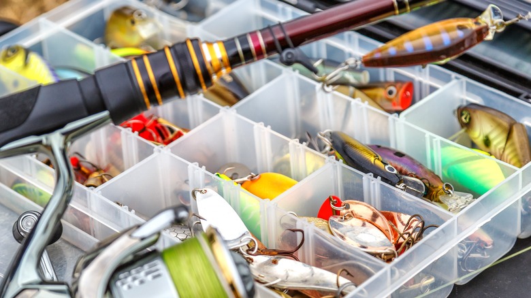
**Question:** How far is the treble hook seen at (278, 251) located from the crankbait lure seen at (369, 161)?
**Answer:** 7.0 cm.

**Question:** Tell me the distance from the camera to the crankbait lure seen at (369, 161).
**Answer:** 67.3 cm.

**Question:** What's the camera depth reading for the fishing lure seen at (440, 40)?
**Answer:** 64.8 cm.

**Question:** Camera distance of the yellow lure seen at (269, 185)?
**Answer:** 68.5 cm.

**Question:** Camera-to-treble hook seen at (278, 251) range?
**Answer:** 63.3 cm.

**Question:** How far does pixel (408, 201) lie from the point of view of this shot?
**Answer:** 65.9 cm.

